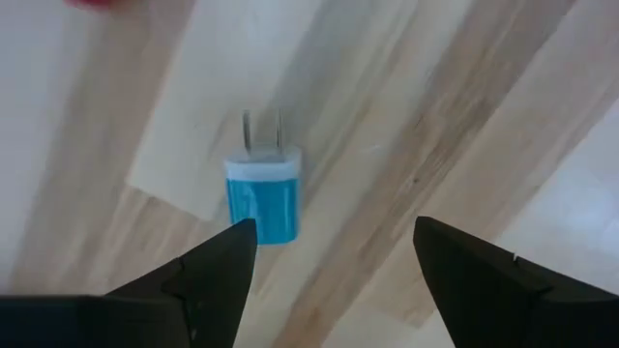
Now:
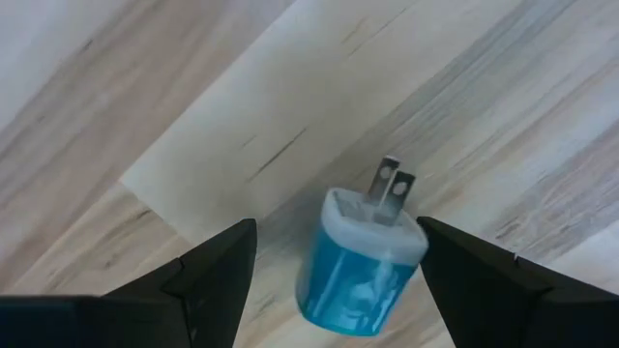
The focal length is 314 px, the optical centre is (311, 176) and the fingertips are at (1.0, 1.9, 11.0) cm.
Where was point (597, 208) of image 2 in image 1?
[491, 81]
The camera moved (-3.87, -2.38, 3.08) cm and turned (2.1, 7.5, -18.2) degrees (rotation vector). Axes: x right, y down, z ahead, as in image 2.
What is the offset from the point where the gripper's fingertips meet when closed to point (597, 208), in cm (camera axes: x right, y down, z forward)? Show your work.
In image 1: (491, 81)
Lens distortion: small
Corrected for the turn = (491, 81) rotated by (-2.1, -7.5, 18.2) degrees = (456, 149)
Parallax in x = 456 - 597 = -141 px
Pixels from centre = 456 - 311 = 145 px
Depth = (focal length × move right - pixels from centre × move ahead) / parallax = (314 × (-3.87) - 145 × 3.08) / (-141) = (-1215.18 - 446.6) / (-141) = -1661.78 / (-141) = 11.8 cm
Right of the camera ≈ 10.9 cm
Down from the camera ≈ 1.2 cm
Offset = (right, down, depth) - fingertips = (10.9, 1.2, 11.8) - (1.0, 1.9, 11.0) = (9.9, -0.7, 0.8) cm
Between the fingers? no
